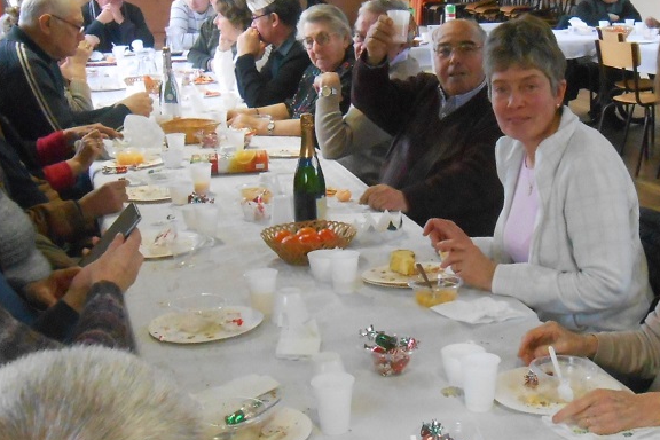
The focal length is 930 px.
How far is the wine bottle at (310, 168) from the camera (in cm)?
291.0
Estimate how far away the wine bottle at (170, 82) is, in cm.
502.0
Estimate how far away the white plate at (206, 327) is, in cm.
211.5
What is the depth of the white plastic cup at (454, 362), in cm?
181.2
